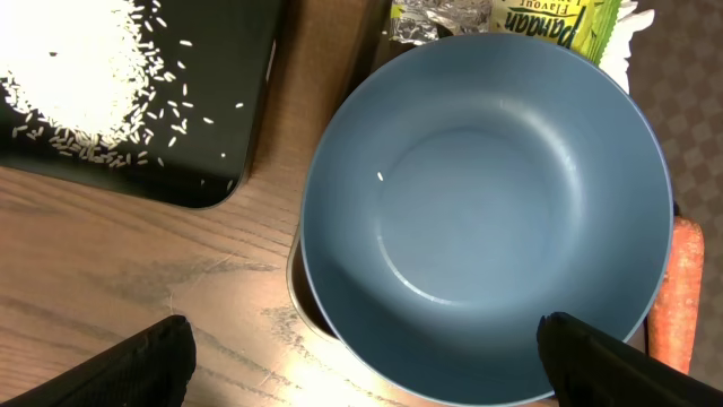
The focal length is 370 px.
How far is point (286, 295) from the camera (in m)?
0.244
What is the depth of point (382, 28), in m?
0.234
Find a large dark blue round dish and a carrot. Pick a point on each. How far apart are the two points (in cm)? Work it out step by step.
Large dark blue round dish: pixel (488, 209), depth ≈ 24.2 cm
Carrot: pixel (673, 311), depth ≈ 23.0 cm
Offset across the image ≈ 13.2 cm
Depth offset = 24.2 − 23.0 = 1.2 cm
Total distance = √(offset across the image² + depth offset²) = √(13.2² + 1.2²) = 13.3 cm
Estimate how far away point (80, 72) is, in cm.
23.0
